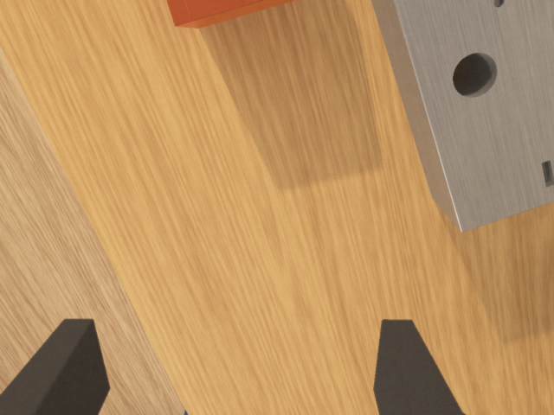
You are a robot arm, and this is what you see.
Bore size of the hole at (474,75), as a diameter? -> 2.2 centimetres.
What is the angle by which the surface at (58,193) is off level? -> 0 degrees.
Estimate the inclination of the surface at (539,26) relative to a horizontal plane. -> 0 degrees.
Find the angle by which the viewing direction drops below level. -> 68 degrees.
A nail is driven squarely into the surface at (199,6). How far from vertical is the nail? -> 0 degrees.
